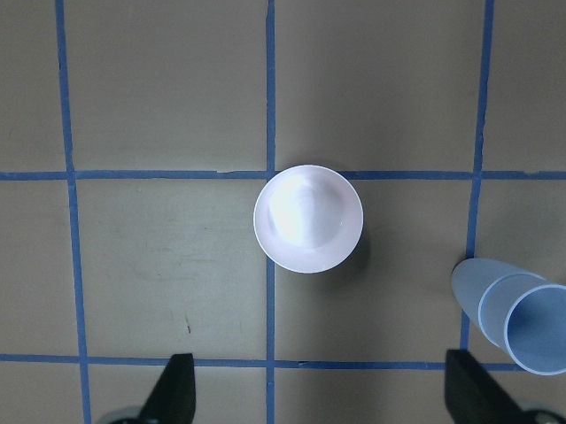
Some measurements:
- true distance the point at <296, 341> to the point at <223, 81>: 12.8 in.
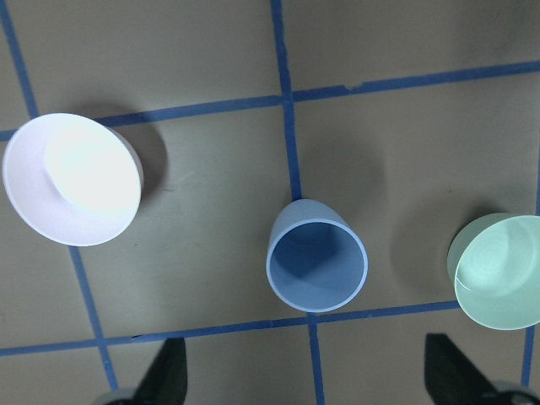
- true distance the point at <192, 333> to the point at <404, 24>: 14.9 in.
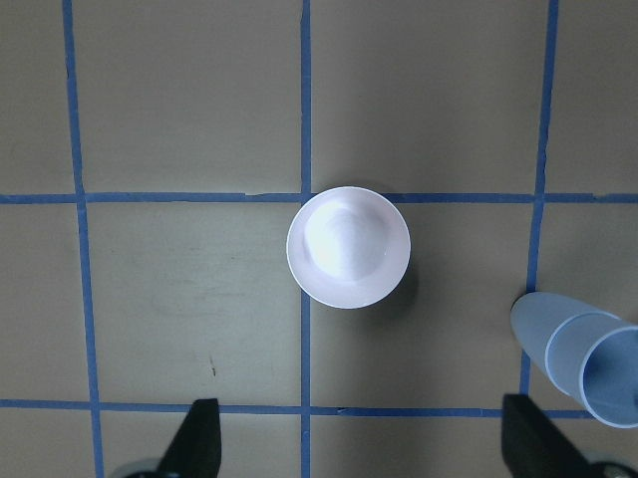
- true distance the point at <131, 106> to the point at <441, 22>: 12.7 in.
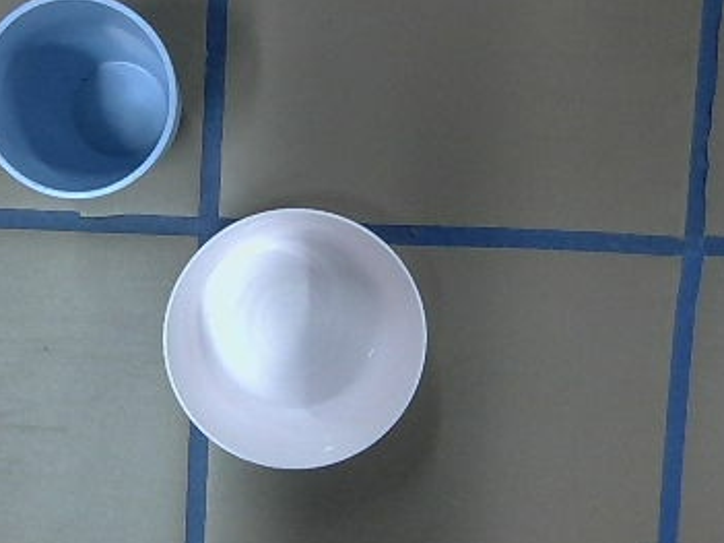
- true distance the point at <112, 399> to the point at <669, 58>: 12.7 in.
